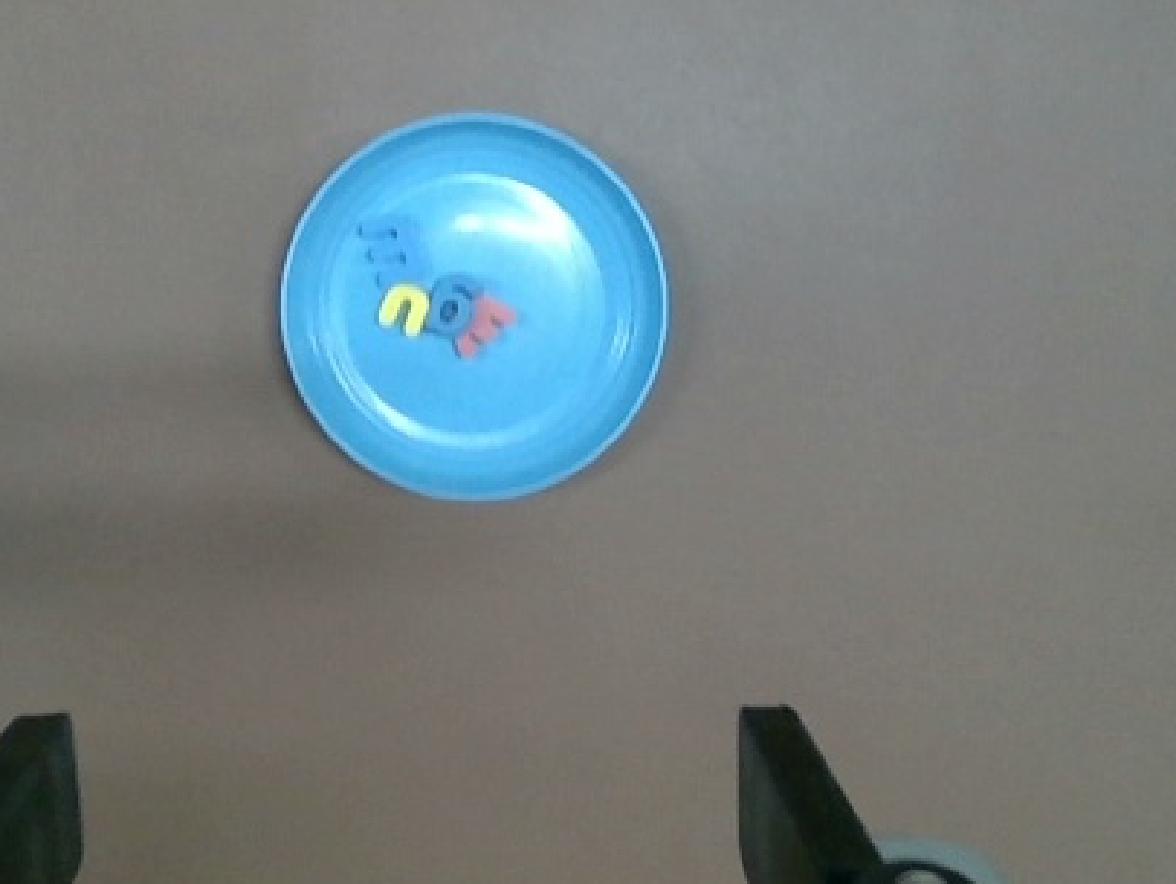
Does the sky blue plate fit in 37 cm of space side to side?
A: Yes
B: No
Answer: A
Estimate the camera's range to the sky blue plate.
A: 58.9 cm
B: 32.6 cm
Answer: A
